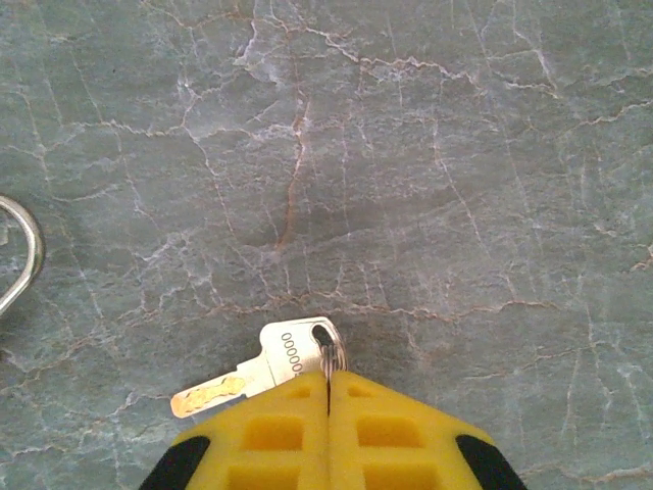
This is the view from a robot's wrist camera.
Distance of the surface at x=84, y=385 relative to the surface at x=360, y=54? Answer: Around 12.4 cm
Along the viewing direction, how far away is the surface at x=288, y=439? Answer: Around 7.3 cm
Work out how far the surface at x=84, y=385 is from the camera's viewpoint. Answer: Around 11.5 cm
